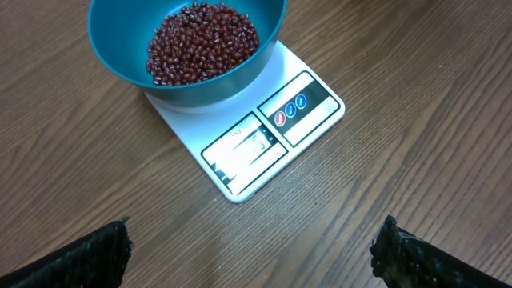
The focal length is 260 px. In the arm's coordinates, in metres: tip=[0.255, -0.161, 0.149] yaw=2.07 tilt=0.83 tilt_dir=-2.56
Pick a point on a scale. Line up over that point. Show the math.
Scale: at (268, 136)
Where the gripper would land: (269, 241)
Error right in the picture ≈ 0.000 m
Error up in the picture ≈ 0.098 m
Picture right, in the arm's axes = (cos(yaw), sin(yaw)) = (cos(2.07), sin(2.07)) = (-0.479, 0.878)
Picture up, in the arm's axes = (-sin(yaw), cos(yaw)) = (-0.878, -0.479)
Move = error right × picture right + error up × picture up = 0.000 × (-0.479, 0.878) + 0.098 × (-0.878, -0.479) = (-0.086, -0.047) m
Goal = tip + move = (0.255, -0.161) + (-0.086, -0.047) = (0.169, -0.208) m
Length of the move = √((-0.086)² + (-0.047)²) = 0.098 m
Lined up before the move (within 0.02 m)? 0.098 ≥ 0.02, so no
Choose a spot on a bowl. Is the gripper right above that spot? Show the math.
Bowl: at (121, 56)
Where the gripper would land: (269, 241)
Error right in the picture ≈ -0.131 m
Error up in the picture ≈ 0.155 m
Picture right, in the arm's axes = (cos(yaw), sin(yaw)) = (cos(2.07), sin(2.07)) = (-0.479, 0.878)
Picture up, in the arm's axes = (-sin(yaw), cos(yaw)) = (-0.878, -0.479)
Move = error right × picture right + error up × picture up = -0.131 × (-0.479, 0.878) + 0.155 × (-0.878, -0.479) = (-0.073, -0.189) m
Goal = tip + move = (0.255, -0.161) + (-0.073, -0.189) = (0.182, -0.350) m
Length of the move = √((-0.073)² + (-0.189)²) = 0.203 m
Lined up (within 0.02 m)? 0.203 ≥ 0.02, so no
